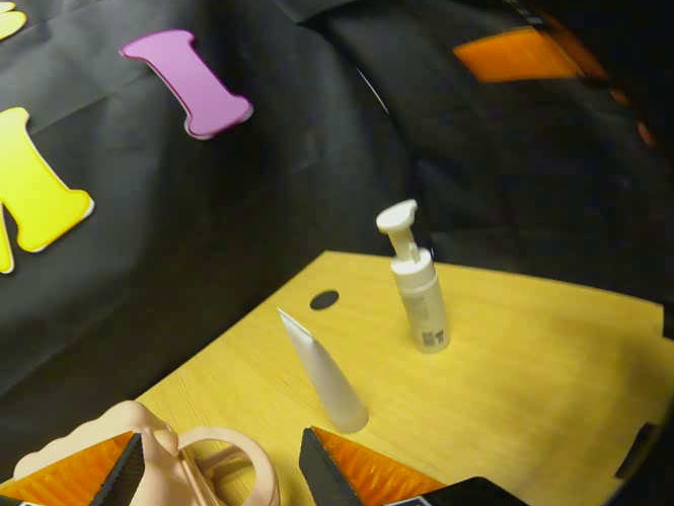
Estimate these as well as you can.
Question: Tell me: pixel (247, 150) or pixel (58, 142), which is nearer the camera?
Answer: pixel (58, 142)

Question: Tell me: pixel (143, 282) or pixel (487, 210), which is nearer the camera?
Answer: pixel (143, 282)

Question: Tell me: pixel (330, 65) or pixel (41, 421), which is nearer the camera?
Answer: pixel (41, 421)

